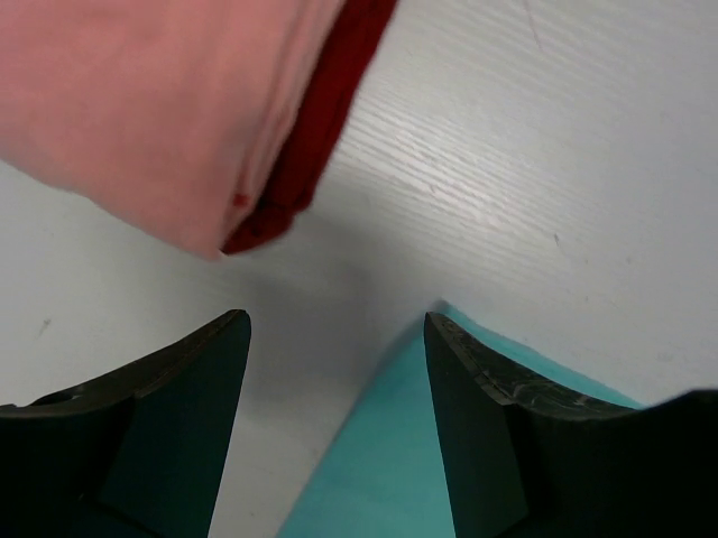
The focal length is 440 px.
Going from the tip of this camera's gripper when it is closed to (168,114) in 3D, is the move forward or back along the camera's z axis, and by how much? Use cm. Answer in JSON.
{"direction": "back", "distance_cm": 1.8}

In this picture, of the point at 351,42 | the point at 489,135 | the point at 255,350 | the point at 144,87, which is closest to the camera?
the point at 144,87

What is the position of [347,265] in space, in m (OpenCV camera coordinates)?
(-0.002, -0.004, 0.212)

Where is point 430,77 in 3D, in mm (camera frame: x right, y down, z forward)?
(35, -87, 194)

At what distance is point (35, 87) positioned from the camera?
13.0 cm

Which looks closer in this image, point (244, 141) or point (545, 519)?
point (545, 519)

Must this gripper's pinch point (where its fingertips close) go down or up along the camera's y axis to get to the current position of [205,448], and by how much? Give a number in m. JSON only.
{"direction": "down", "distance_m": 0.027}

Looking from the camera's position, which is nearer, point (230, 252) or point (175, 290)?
point (230, 252)

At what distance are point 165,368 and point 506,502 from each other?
0.07m

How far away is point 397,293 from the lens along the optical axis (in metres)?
0.21

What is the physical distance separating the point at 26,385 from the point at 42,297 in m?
0.05

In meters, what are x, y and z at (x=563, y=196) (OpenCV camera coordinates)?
(0.098, -0.035, 0.202)

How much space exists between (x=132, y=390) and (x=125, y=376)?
1.0cm

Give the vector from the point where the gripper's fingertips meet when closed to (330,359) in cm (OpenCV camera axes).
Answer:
(-0.5, 2.7, 7.2)

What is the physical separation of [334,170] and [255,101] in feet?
0.23

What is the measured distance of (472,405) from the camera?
0.09m

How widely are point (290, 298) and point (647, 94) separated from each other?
0.19 m

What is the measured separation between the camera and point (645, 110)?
0.635 ft

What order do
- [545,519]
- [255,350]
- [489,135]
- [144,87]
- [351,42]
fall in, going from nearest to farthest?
[545,519]
[144,87]
[351,42]
[489,135]
[255,350]

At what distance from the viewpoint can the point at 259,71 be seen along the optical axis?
0.13 m

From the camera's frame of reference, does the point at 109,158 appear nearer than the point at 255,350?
Yes

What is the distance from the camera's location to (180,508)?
0.310 ft

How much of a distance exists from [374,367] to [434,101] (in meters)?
0.13

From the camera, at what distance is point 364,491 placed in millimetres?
236

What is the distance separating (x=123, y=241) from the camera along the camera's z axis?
214 mm

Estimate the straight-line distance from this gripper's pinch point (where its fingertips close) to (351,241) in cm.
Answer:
6.8

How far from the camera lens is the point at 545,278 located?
8.26 inches
